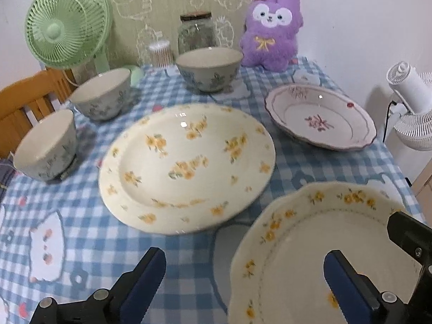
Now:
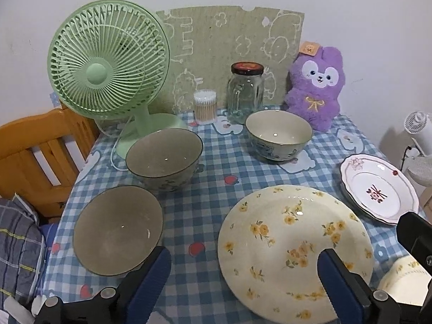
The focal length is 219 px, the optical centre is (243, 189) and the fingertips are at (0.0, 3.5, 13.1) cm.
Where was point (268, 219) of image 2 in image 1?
[168, 133]
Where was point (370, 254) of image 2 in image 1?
[266, 168]
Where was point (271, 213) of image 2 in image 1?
[173, 128]
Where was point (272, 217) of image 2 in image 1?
[173, 131]
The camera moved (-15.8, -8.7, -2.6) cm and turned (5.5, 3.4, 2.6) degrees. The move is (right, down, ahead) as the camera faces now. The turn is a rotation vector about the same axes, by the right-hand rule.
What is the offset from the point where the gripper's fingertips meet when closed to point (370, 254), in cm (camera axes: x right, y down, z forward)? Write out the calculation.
Same point in image 1: (266, 168)
Lens distortion: too large to triangulate
Depth by eye ≈ 24.7 cm
Right of the camera ≈ 16.8 cm
Down from the camera ≈ 8.6 cm
From the fingertips = (right, down, depth) - fingertips = (16.8, 8.6, 24.7) - (0.0, 3.5, 13.1) = (16.8, 5.1, 11.6) cm
Between the fingers? no
